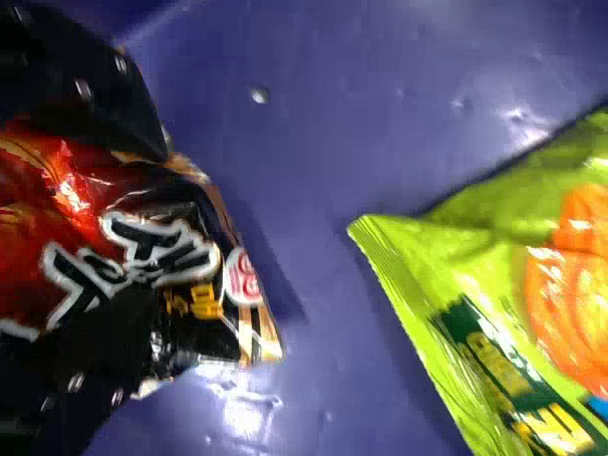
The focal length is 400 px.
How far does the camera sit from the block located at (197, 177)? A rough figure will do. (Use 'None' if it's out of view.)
None
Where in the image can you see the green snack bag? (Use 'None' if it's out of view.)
(484, 323)
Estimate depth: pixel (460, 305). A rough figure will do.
approximately 16 centimetres
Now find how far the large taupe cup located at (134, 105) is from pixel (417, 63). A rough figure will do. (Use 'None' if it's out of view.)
None
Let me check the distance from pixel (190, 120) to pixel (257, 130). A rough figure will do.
approximately 4 centimetres
